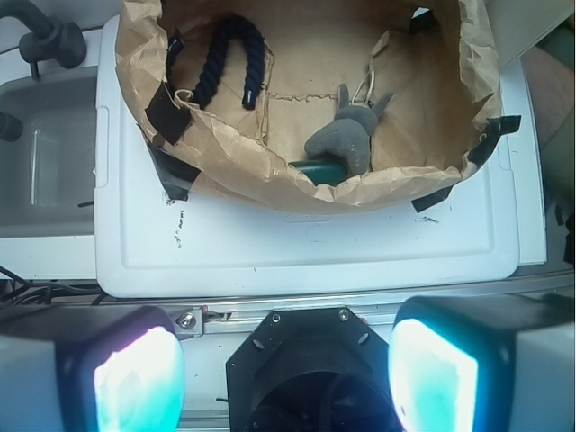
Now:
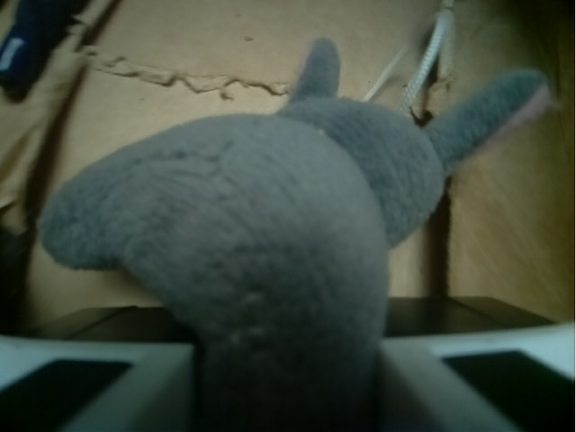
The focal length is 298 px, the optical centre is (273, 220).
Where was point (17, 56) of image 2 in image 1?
[251, 97]
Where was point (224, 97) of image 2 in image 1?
[307, 101]
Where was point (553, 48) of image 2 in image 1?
[420, 61]
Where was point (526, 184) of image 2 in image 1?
[403, 115]
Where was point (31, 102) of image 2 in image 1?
[258, 110]
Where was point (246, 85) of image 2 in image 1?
[312, 96]
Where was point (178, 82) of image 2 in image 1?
[293, 98]
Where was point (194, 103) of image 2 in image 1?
[299, 104]
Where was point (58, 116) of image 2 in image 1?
[264, 113]
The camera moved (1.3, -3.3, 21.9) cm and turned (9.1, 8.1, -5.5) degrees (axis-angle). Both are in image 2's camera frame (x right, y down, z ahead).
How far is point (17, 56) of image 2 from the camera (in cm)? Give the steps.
In image 1: (251, 97)
Lens distortion: too large to triangulate
Depth by eye ≈ 6.4 cm
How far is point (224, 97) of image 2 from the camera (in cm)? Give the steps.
In image 1: (307, 101)
Lens distortion: small
Corrected for the turn = (307, 101) rotated by (-9.1, -8.1, 5.5) degrees = (273, 155)
Disparity in y = 155 - 97 = 58 px
Pixels from centre = 155 - 220 = -65 px
Depth = (focal length · move down - pixels from centre · move ahead) / disparity = (298 · (-3.3) - (-65) · 21.9) / 58 = (-983.4 - (-1423.5)) / 58 = 440.1 / 58 = 7.6 cm
